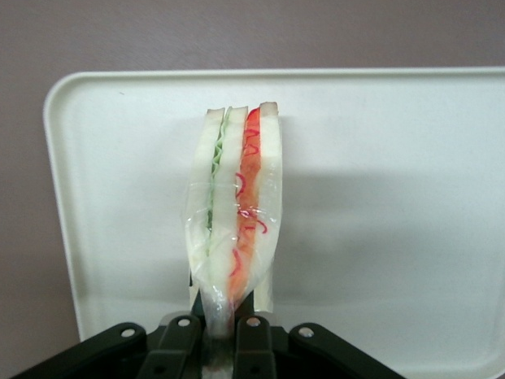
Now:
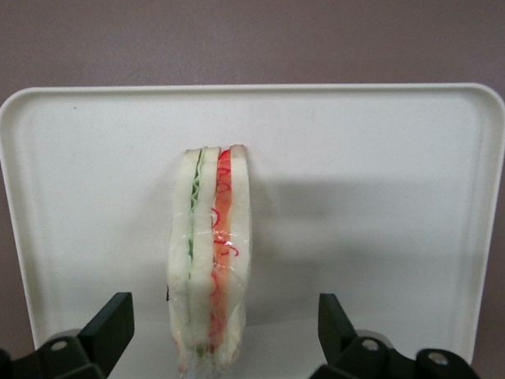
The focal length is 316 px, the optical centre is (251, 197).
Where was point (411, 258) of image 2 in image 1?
[457, 249]
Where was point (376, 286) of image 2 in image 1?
[420, 277]
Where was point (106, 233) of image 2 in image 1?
[150, 221]
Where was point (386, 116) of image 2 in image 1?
[439, 102]
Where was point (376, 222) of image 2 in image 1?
[424, 212]
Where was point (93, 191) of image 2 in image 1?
[138, 178]
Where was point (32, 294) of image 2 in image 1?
[76, 280]
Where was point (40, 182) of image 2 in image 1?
[85, 169]
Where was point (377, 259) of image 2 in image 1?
[423, 249]
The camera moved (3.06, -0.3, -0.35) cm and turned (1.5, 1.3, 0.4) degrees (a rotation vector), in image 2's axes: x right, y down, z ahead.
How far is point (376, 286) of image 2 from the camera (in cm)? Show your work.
Match in image 1: (420, 277)
Lens distortion: small
Without the rotation = (420, 277) rotated by (-1.5, -1.3, -0.4) degrees = (413, 284)
Shift in x = 413 - 376 = 37 px
Pixels from centre = 413 - 251 = 162 px
Depth = (focal length × move right - pixels from centre × move ahead) / shift = (316 × 3.06 - 162 × (-0.35)) / 37 = (966.96 - (-56.7)) / 37 = 1023.66 / 37 = 27.7 cm
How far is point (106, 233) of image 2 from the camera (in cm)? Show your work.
Match in image 1: (150, 221)
Lens distortion: small
Without the rotation = (150, 221) rotated by (-1.5, -1.3, -0.4) degrees = (142, 230)
Shift in x = 142 - 106 = 36 px
Pixels from centre = 142 - 251 = -109 px
Depth = (focal length × move right - pixels from centre × move ahead) / shift = (316 × 3.06 - (-109) × (-0.35)) / 36 = (966.96 - 38.15) / 36 = 928.81 / 36 = 25.8 cm
